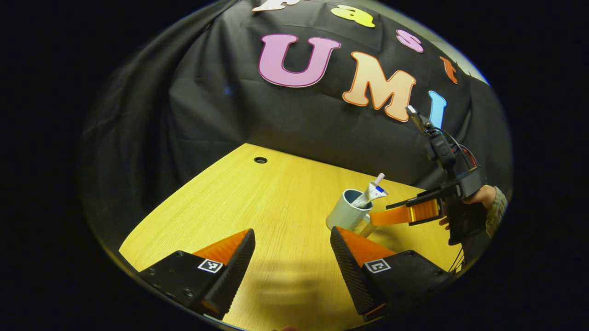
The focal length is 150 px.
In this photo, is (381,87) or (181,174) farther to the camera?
(181,174)

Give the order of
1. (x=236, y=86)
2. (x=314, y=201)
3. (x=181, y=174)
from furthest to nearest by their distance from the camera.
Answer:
(x=181, y=174) > (x=236, y=86) > (x=314, y=201)

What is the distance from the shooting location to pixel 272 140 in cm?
63.8

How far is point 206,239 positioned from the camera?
0.220 metres

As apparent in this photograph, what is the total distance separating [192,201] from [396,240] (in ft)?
1.903

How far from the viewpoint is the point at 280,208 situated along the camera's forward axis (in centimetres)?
36.2

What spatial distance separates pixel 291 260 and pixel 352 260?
20.4cm

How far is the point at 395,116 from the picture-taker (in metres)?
0.496

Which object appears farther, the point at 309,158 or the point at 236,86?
the point at 309,158

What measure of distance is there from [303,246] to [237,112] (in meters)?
0.611

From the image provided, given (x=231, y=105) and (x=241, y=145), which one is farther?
(x=241, y=145)

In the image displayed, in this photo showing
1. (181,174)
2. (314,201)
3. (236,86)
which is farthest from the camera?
(181,174)

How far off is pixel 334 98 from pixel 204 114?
0.547 m

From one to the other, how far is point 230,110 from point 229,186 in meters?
0.389

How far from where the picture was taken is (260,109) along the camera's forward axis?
558 millimetres

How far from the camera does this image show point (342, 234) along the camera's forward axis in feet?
0.403

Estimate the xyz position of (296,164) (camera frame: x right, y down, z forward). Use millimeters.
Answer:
(5, -25, 608)

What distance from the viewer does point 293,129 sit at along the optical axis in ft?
1.964

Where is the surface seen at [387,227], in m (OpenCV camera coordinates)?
(0.290, 0.206, 0.362)

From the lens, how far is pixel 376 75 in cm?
41.3

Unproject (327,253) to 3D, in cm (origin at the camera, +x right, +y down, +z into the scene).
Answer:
(7.0, 20.1, 26.0)

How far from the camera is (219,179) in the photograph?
40.2 cm
